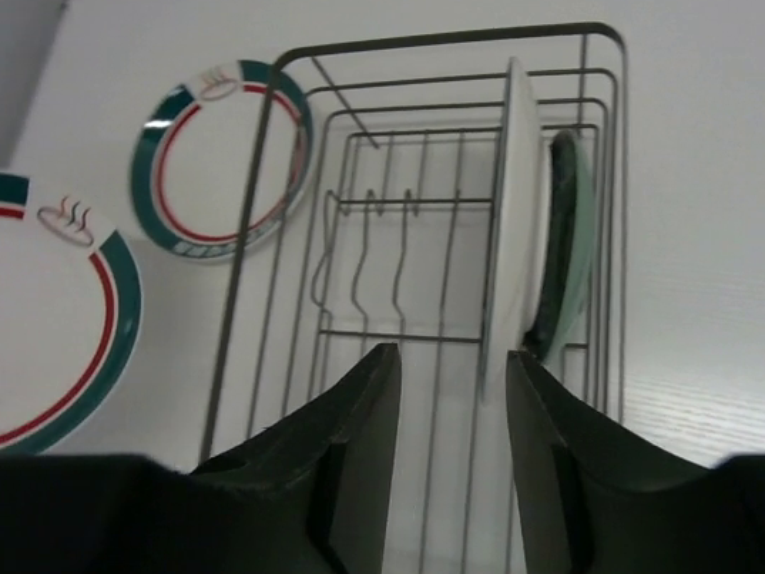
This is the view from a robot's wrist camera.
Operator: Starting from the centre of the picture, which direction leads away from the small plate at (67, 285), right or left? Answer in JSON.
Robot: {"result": "right"}
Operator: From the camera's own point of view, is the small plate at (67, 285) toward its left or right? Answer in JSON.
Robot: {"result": "left"}
